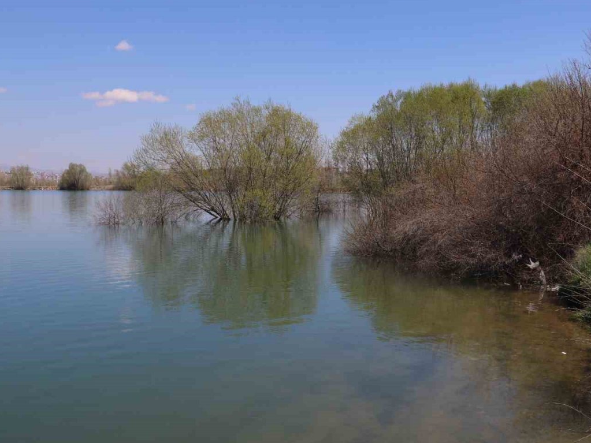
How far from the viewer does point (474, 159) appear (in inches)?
783

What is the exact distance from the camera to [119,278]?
729 inches

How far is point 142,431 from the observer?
732 centimetres

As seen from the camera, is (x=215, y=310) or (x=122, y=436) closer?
(x=122, y=436)

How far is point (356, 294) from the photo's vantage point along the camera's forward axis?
1627 cm

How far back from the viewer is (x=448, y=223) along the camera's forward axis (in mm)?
17975

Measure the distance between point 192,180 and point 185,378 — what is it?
3714 centimetres

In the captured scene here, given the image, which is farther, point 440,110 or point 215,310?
point 440,110

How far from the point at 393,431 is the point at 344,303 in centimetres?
798

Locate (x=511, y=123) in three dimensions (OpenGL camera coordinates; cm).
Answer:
(927, 419, -2119)

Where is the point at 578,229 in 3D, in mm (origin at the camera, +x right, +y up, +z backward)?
(8849, -235, -15371)

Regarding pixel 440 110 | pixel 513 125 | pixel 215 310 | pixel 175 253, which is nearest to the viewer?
pixel 215 310

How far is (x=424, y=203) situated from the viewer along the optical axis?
67.3ft

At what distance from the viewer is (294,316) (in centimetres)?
1362

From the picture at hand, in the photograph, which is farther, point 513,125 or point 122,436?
point 513,125

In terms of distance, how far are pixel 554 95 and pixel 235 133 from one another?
3216 cm

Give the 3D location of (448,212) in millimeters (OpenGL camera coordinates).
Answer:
(5614, 320, -18298)

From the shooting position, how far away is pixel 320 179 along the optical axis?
51681 millimetres

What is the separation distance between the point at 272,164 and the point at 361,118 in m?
9.85

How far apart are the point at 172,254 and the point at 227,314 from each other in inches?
477

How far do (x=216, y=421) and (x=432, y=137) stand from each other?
97.1 feet

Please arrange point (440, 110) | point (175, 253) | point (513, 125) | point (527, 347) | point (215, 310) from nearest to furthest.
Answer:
1. point (527, 347)
2. point (215, 310)
3. point (513, 125)
4. point (175, 253)
5. point (440, 110)

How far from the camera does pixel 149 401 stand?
27.3 ft
